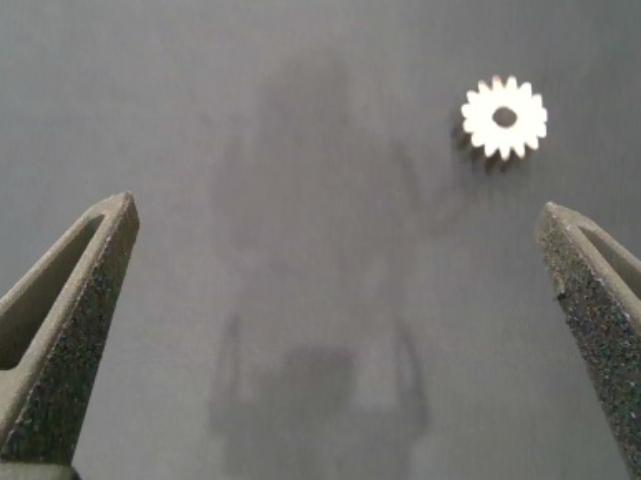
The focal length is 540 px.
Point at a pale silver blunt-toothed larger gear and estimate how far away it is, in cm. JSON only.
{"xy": [503, 110], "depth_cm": 32.7}
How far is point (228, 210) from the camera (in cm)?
35.1
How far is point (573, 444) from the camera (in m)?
0.314
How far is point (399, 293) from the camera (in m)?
0.336
